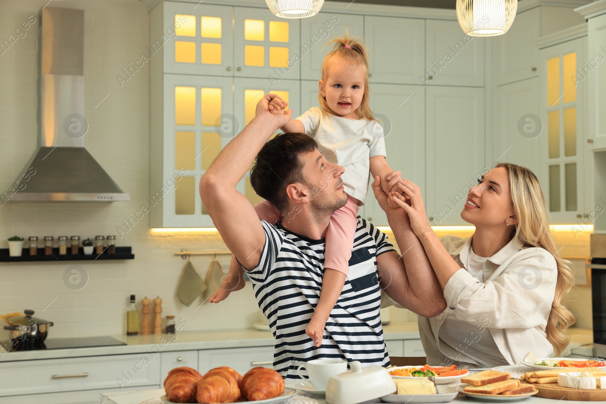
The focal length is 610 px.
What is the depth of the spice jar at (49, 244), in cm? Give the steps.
Edges: (48, 235), (48, 255)
Actual span ≈ 12.1 cm
Span in pixels = 255 - 235 = 20 px
Distance from the camera = focal length * actual span / span in pixels = 610 * 12.1 / 20 = 369.1 cm
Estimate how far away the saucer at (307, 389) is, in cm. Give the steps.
Edges: (294, 384), (325, 392)
Actual span ≈ 7.1 cm
Span in pixels = sqrt((325 - 294)^2 + (392 - 384)^2) = 32 px
Distance from the camera = focal length * actual span / span in pixels = 610 * 7.1 / 32 = 135.3 cm
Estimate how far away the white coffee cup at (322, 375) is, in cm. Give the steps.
Edges: (303, 366), (347, 366)
Actual span ≈ 9.5 cm
Span in pixels = 347 - 303 = 44 px
Distance from the camera = focal length * actual span / span in pixels = 610 * 9.5 / 44 = 131.7 cm
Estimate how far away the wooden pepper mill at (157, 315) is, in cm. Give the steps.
Edges: (157, 296), (157, 334)
Actual span ≈ 23.7 cm
Span in pixels = 334 - 296 = 38 px
Distance from the camera = focal length * actual span / span in pixels = 610 * 23.7 / 38 = 380.4 cm
